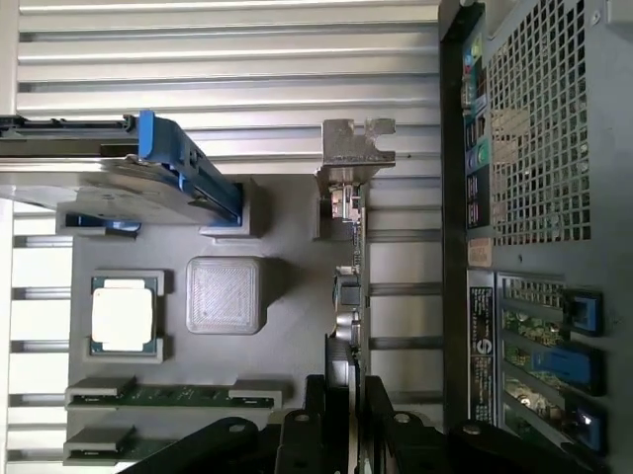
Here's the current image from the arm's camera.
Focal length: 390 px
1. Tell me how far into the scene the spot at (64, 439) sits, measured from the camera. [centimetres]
I'd estimate 29 cm.
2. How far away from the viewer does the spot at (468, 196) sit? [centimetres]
It's roughly 27 cm from the lens.
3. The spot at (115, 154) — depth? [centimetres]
Roughly 14 cm.
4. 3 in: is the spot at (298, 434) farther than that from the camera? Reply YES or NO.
YES
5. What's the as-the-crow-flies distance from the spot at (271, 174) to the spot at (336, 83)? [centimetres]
I'd say 9 cm.
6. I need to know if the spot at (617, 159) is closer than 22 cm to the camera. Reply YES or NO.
YES
